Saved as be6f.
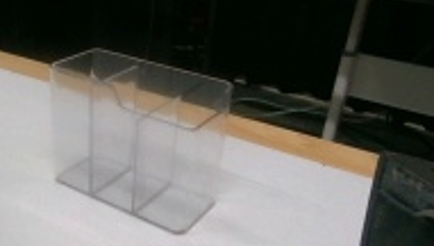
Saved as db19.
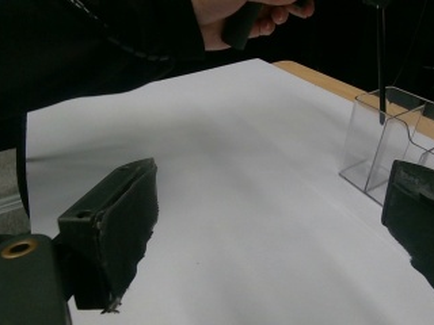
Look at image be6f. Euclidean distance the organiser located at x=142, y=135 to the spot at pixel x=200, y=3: 1.409 m
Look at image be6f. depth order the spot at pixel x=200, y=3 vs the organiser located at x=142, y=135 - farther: the spot at pixel x=200, y=3
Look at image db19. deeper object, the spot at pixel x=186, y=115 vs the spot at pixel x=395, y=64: the spot at pixel x=395, y=64
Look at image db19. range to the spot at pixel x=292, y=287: 0.241 m
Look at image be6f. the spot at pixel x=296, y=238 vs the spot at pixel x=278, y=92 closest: the spot at pixel x=296, y=238
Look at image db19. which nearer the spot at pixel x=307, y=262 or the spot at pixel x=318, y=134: the spot at pixel x=307, y=262
